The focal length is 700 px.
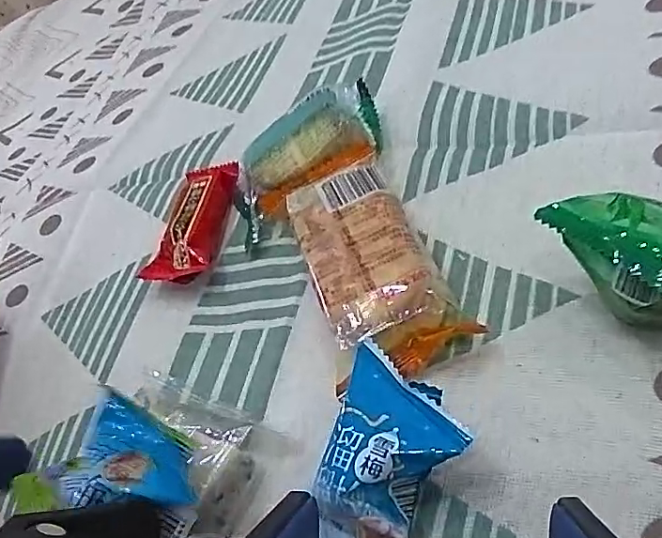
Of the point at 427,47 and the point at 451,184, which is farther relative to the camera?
the point at 427,47

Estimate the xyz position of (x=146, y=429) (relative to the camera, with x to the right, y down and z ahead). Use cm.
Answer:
(-5.5, 4.6, 19.8)

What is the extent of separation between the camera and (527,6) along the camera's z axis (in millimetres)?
320

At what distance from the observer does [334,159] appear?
10.83 inches

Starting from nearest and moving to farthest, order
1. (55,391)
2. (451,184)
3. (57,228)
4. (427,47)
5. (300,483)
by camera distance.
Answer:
(300,483), (451,184), (55,391), (427,47), (57,228)

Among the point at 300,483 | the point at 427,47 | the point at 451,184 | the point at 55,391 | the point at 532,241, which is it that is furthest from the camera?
the point at 427,47

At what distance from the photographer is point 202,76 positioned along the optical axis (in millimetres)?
422

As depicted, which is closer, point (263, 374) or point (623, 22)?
point (263, 374)

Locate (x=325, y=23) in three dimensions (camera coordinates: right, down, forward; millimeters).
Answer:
(-6, -145, 396)

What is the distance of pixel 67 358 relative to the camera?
1.002ft

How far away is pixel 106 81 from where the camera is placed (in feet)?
1.639

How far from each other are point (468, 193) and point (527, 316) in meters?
0.063

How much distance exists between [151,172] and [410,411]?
0.239 m

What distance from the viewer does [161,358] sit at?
0.278 meters

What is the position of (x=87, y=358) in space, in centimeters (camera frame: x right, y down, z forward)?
(-10.9, 3.7, 29.9)

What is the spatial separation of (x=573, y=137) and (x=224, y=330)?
15.3 cm

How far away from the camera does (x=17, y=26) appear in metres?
0.702

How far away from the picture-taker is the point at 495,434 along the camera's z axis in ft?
0.640

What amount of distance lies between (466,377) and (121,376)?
147 mm

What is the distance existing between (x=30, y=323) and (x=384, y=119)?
0.202 meters

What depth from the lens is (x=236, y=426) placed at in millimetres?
235

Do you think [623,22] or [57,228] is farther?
[57,228]

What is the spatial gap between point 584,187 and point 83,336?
0.224 m
